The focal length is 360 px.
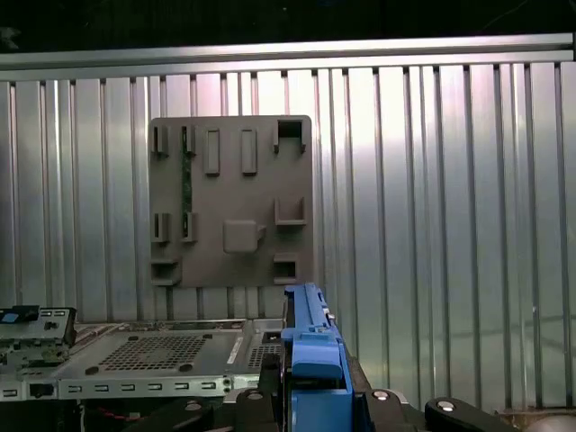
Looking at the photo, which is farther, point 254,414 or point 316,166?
point 316,166

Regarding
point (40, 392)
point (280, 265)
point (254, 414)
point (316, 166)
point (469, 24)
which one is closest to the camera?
point (254, 414)

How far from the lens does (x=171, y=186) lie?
453mm

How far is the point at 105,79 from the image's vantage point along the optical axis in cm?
46.3

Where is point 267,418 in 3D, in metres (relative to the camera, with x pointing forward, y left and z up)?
(0.095, 0.006, -0.054)

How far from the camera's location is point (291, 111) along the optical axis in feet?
1.512

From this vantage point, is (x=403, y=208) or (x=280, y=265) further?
(x=403, y=208)

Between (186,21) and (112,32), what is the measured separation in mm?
281

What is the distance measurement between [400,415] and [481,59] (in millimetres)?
499

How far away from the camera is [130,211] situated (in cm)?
46.1

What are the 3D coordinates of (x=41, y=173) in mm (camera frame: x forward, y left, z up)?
(461, 323, 62)

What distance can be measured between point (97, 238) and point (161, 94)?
8.09 inches

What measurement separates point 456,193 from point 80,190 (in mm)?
491

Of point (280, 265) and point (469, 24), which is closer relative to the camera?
point (280, 265)

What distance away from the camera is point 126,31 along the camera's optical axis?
1318 mm

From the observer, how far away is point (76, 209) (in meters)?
0.462

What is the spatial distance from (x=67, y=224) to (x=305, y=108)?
345mm

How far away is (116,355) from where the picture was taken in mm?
337

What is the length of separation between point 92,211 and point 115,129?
11.1 cm

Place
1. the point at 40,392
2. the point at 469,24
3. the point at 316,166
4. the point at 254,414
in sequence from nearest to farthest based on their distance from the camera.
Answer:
the point at 254,414 → the point at 40,392 → the point at 316,166 → the point at 469,24

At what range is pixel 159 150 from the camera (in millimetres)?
431

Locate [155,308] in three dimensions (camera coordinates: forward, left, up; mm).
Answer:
(461, 173, -114)

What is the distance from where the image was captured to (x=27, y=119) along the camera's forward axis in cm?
46.1
